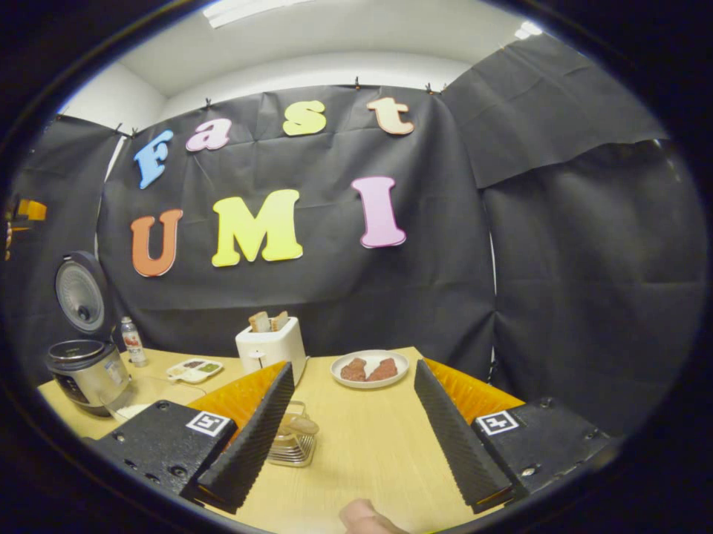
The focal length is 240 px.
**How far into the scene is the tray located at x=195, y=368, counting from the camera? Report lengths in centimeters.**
52.9 cm.

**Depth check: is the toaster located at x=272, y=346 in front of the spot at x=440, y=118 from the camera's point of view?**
Yes.

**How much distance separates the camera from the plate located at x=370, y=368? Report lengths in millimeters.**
576 mm.

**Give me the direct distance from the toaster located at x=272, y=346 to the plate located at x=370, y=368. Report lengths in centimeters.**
26.8 cm.

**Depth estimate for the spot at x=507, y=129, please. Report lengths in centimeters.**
62.9 cm.

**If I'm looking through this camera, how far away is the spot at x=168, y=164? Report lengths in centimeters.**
75.7 cm.

